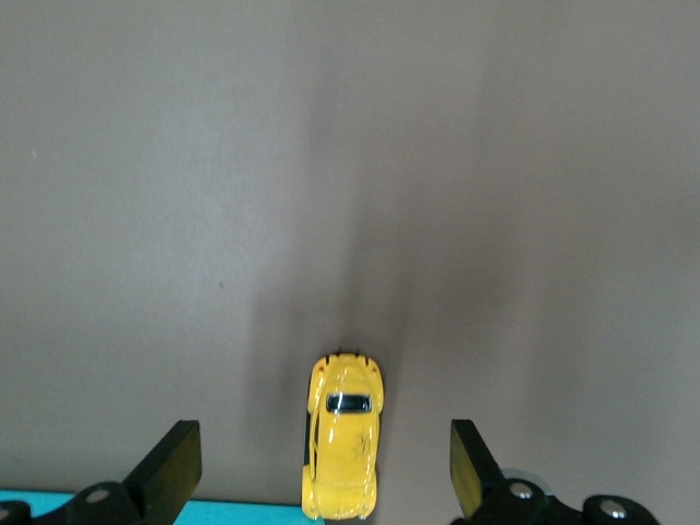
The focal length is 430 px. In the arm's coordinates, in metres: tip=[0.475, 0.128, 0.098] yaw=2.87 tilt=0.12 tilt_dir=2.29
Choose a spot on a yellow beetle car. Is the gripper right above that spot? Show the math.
Yellow beetle car: at (346, 387)
Where the gripper would land: (320, 338)
Gap right in the image ~ 0.013 m
Gap up in the image ~ -0.022 m
Image right, in the arm's axes = (cos(yaw), sin(yaw)) = (cos(2.87), sin(2.87)) = (-0.963, 0.268)
Image up, in the arm's axes = (-sin(yaw), cos(yaw)) = (-0.268, -0.963)
Move = gap right * image right + gap up * image up = 0.013 * (-0.963, 0.268) + (-0.022) * (-0.268, -0.963) = (-0.007, 0.025) m
Goal = tip + move = (0.475, 0.128) + (-0.007, 0.025) = (0.468, 0.153) m
Length of the move = sqrt((-0.007)**2 + 0.025**2) = 0.026 m
Lined up (within 0.02 m)? 0.026 >= 0.02, so no
